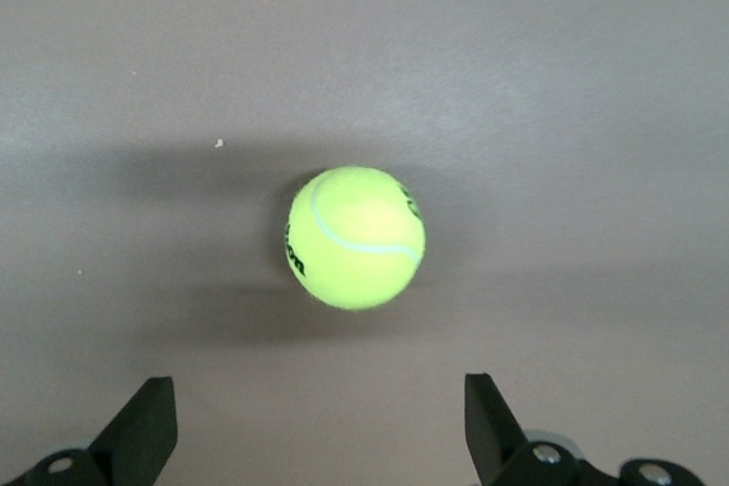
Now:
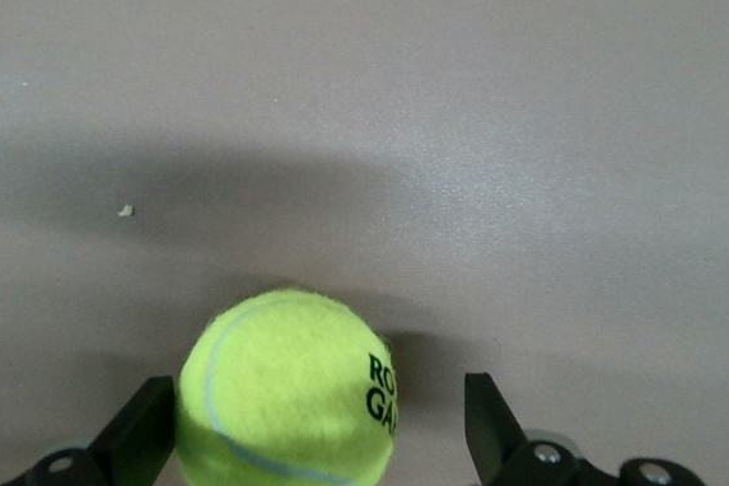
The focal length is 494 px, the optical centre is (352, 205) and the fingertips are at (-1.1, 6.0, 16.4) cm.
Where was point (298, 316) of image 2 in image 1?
[354, 176]
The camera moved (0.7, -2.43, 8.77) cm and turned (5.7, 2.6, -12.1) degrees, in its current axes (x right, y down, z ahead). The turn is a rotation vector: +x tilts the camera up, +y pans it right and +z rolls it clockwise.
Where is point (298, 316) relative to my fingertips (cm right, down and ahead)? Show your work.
In image 1: (354, 176)
Lens distortion: small
With the camera's turn undone = (354, 176) rotated by (-5.7, -2.6, 12.1) degrees = (333, 224)
Parallax in y = 224 - 316 = -92 px
Pixels from centre = 224 - 205 = 19 px
Depth = (focal length · move down - pixels from centre · move ahead) / parallax = (494 · (-2.43) - 19 · 8.77) / (-92) = (-1200.42 - 166.63) / (-92) = -1367.05 / (-92) = 14.9 cm
Right of the camera = (x - centre x) · depth / focal length = (298 - 352) · 14.9 / 494 = -1.6 cm
Down from the camera = (y - centre y) · depth / focal length = (316 - 205) · 14.9 / 494 = 3.3 cm
From the fingertips = (right, down, depth) - fingertips = (-1.6, 3.3, 14.9) - (-1.1, 6.0, 16.4) = (-0.5, -2.7, -1.5) cm
Between the fingers? no
